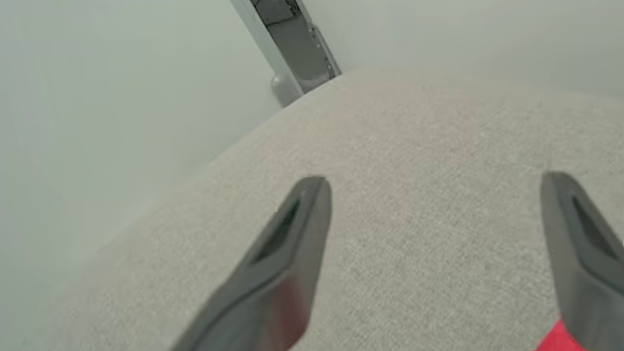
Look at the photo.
What's the range from the camera to the bare grey table at pixel column 426, row 119? In meters, please.

0.45

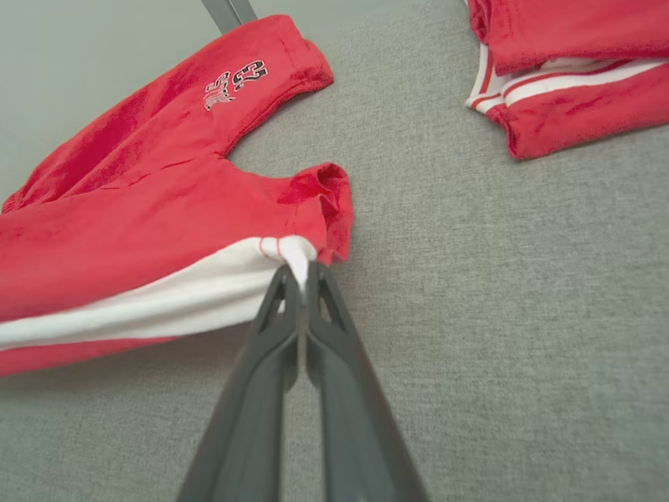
What's the range from the camera to the point at column 579, row 315? In meters, please.

0.15

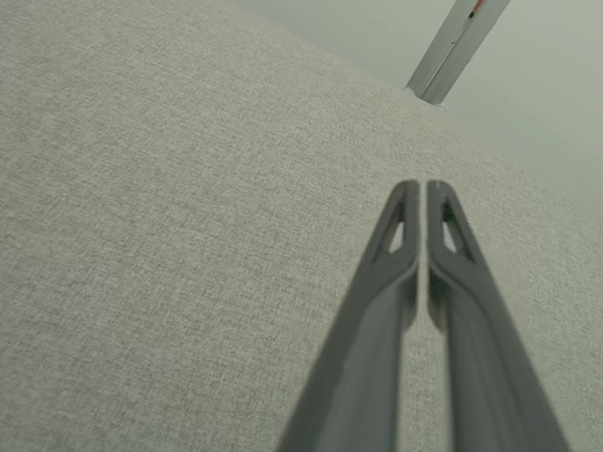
What's the range from the camera to the point at column 309, row 271? In meters, please.

0.25

